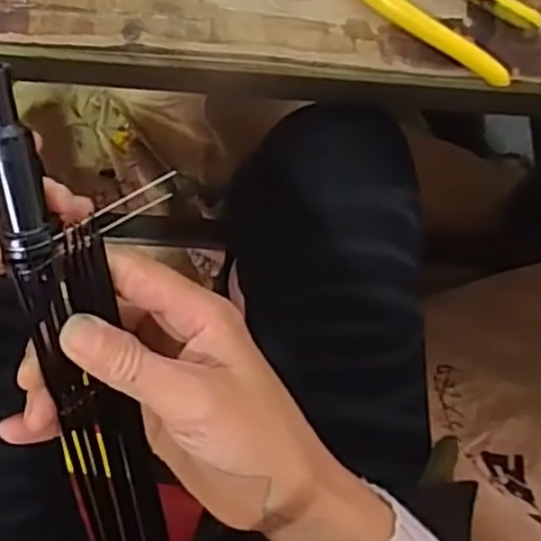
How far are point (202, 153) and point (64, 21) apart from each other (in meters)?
0.669

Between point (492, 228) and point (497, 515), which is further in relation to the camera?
point (492, 228)

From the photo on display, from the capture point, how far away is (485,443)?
730mm

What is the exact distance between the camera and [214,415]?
10.94 inches

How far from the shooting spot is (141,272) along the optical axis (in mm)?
281

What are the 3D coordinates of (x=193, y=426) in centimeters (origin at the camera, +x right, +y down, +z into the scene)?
(-3.1, 5.9, 27.8)

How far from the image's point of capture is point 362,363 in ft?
1.520

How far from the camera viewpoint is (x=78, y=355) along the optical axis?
0.270 metres

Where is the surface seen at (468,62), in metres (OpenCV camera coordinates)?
(0.104, -0.112, 0.389)

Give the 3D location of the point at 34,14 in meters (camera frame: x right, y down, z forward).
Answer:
(-0.121, -0.132, 0.341)

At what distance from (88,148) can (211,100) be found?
20.9cm

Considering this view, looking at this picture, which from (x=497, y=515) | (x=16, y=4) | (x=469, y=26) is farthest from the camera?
(x=497, y=515)

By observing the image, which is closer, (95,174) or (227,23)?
(227,23)

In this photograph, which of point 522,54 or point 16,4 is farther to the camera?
point 522,54

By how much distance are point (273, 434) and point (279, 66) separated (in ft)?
0.639

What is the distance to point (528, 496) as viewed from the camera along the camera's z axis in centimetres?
69.3

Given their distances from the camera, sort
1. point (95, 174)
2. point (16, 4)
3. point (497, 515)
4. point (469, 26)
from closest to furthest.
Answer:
point (16, 4)
point (469, 26)
point (497, 515)
point (95, 174)

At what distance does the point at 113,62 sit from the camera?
363mm

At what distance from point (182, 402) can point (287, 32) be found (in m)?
0.205

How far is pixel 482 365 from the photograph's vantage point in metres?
0.756

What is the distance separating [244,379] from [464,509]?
0.869ft

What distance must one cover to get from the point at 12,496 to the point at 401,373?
0.792 ft

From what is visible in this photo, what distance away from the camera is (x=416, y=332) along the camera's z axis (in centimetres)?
44.8
